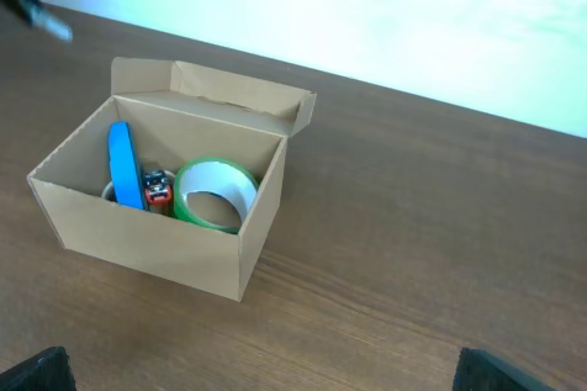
Taken left-right from the claw, the box @ column 201, row 111 is located 0.074 meters to the left.
The axial distance from the jaws to the box @ column 201, row 111 is 0.371 meters.
Looking down the gripper's axis, the fingertips are behind the tape roll @ column 212, row 176 by 0.329 meters.
With respect to the fingers, the tape roll @ column 212, row 176 is located on the left.
